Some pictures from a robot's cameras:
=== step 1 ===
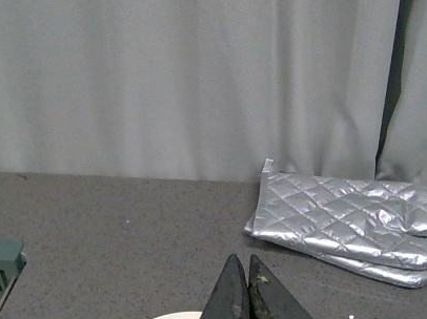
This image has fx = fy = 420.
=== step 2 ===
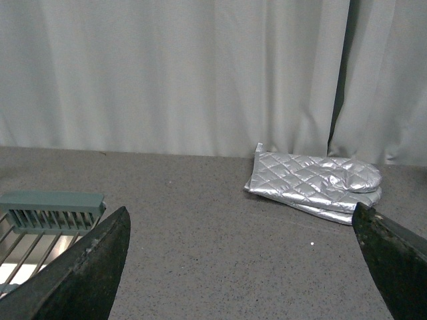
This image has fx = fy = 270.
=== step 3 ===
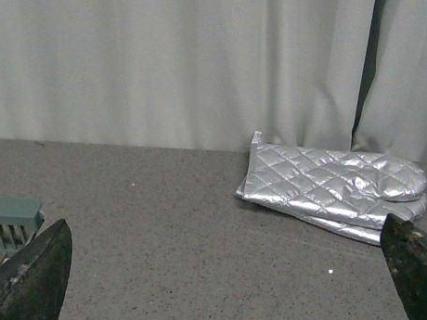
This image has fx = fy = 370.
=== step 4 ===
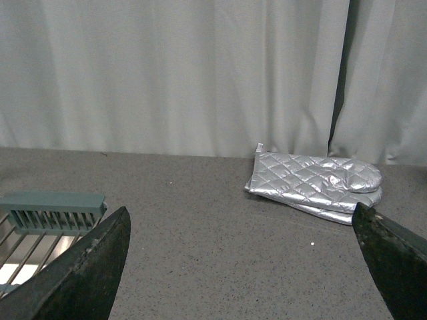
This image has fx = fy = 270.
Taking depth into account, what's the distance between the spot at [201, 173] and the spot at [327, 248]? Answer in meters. About 0.292 meters
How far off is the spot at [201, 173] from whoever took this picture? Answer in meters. About 0.595 meters
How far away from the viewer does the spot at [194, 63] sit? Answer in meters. About 0.545 meters
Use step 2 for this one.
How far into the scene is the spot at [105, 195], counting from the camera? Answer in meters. About 0.525 meters
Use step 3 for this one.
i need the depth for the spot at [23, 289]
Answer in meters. About 0.071 meters
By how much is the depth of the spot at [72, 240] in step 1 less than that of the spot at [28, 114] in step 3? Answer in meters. 0.105 meters
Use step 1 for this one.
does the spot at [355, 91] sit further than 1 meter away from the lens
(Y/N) N
